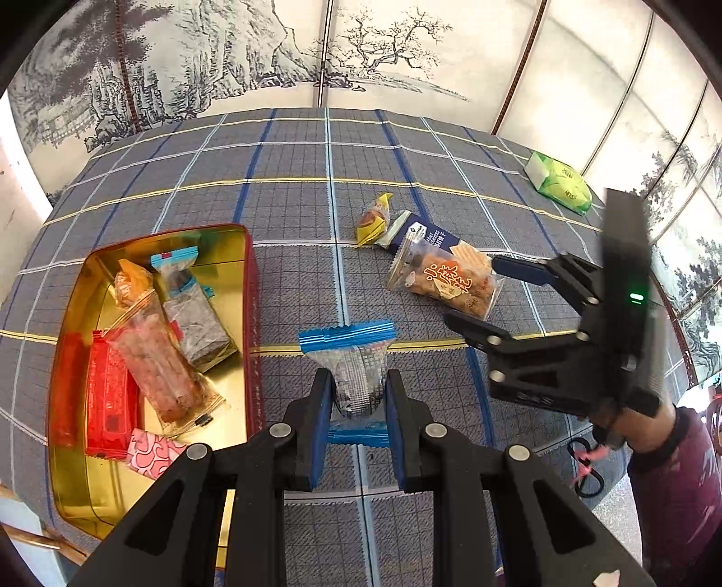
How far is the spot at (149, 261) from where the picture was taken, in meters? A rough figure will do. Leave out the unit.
0.19
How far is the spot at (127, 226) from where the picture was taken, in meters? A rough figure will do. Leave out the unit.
0.24
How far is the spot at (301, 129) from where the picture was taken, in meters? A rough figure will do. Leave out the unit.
0.39
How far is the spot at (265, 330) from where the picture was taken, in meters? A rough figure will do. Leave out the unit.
0.21
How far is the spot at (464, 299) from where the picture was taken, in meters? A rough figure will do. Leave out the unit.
0.22
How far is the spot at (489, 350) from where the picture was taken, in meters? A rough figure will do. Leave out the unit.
0.16
